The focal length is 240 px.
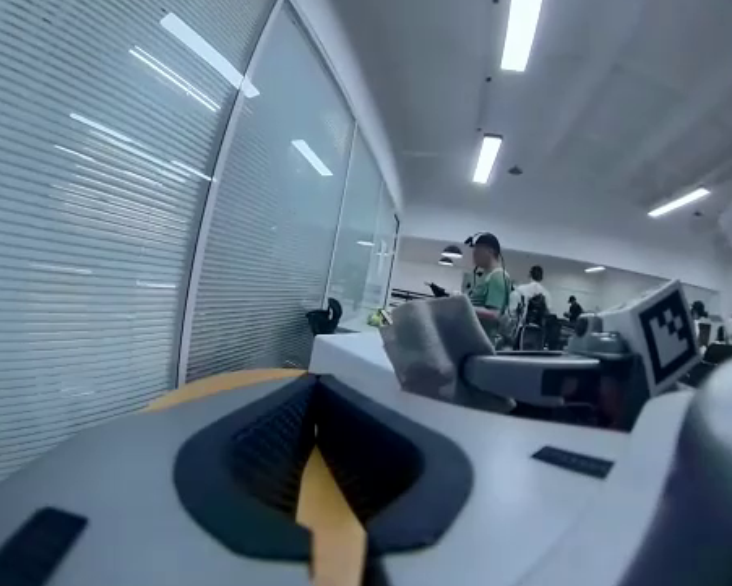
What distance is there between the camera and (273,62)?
679 millimetres

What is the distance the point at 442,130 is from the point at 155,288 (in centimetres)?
354.3

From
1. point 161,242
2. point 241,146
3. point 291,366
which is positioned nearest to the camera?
point 161,242

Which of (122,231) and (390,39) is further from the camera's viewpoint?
(390,39)

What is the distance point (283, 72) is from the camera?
74.9 centimetres

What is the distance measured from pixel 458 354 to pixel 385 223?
2882 millimetres

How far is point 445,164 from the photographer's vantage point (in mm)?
3624

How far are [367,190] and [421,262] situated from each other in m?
3.604

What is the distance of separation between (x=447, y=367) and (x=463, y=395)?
1.23 inches

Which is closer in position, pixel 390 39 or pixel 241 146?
pixel 241 146

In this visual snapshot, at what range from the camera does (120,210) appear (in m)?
0.372

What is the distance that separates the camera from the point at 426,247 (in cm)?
509.9

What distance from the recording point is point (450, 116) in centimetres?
256.3

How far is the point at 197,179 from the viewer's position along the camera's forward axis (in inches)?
22.05

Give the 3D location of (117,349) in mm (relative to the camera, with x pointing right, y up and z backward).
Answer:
(-631, -178, -439)

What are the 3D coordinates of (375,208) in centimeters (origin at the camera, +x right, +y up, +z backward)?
(11.8, 85.7, -243.4)

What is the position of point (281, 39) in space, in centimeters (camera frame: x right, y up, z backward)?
(-30.0, 107.2, -67.0)

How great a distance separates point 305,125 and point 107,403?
1.357 meters

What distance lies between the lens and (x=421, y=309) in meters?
0.208

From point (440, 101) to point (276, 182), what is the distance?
2.560 m

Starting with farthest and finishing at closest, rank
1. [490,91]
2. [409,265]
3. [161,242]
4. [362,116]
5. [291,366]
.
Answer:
[409,265] → [490,91] → [362,116] → [291,366] → [161,242]

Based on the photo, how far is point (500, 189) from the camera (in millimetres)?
3895

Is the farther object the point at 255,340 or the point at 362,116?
the point at 362,116
